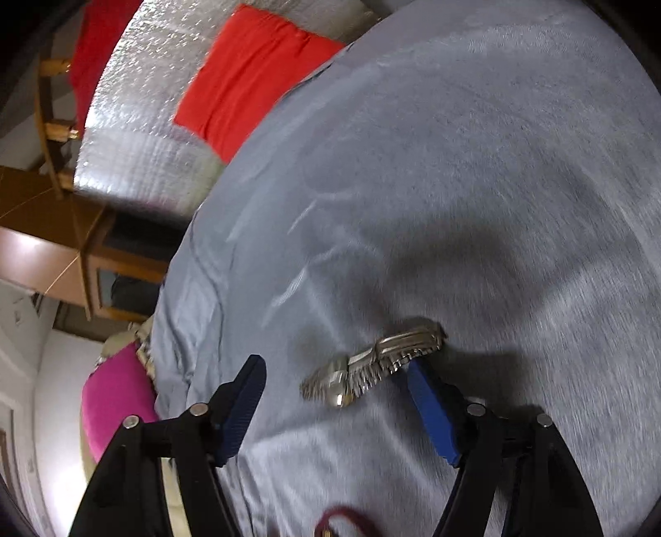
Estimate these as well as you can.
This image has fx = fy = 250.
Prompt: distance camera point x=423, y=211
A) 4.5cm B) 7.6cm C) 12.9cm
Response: C) 12.9cm

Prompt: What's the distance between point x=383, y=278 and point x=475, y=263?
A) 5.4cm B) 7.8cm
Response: A) 5.4cm

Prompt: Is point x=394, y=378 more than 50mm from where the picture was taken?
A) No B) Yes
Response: B) Yes

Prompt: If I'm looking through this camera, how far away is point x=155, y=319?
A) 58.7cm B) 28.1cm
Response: A) 58.7cm

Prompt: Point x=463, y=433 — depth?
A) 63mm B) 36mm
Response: A) 63mm

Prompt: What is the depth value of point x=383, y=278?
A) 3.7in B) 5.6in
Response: B) 5.6in

